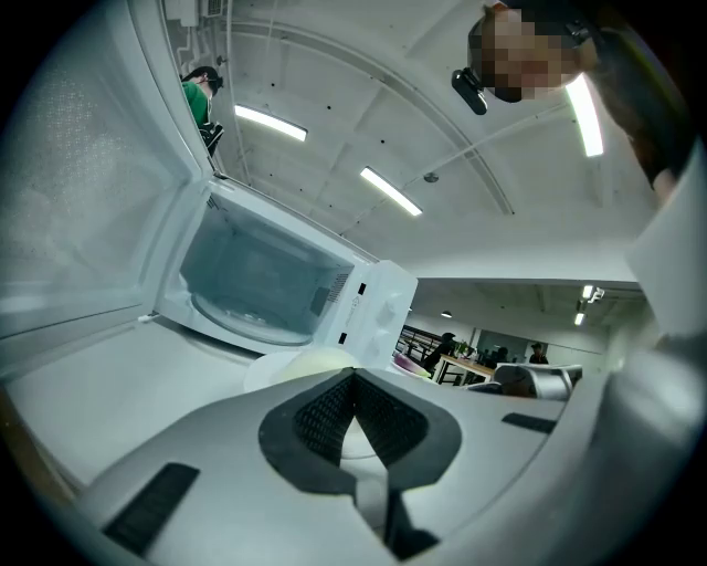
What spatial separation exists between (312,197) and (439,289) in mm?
4898

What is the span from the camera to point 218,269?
0.385 meters

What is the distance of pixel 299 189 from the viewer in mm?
4652

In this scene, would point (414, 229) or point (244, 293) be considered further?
point (414, 229)

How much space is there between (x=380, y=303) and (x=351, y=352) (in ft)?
0.338

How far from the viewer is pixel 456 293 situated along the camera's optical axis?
460.2cm

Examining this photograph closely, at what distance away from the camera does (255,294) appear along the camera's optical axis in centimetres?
44.6

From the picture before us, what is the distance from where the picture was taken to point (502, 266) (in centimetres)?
228.0

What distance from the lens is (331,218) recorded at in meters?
5.650

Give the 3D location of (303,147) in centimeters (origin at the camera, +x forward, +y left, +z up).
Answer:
(301.4, 110.3, 306.3)

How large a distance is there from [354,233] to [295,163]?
3.119 metres

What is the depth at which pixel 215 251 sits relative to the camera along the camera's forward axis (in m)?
0.361

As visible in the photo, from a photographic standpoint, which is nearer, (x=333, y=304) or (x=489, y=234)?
(x=333, y=304)

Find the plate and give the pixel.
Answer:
(262, 371)

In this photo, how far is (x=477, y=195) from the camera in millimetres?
2455

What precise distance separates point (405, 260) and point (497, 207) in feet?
8.306

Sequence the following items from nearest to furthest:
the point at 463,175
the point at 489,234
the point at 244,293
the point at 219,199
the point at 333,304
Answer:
the point at 219,199 < the point at 333,304 < the point at 244,293 < the point at 463,175 < the point at 489,234

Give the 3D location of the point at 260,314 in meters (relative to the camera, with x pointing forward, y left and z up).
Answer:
(0.361, 0.219, -0.071)
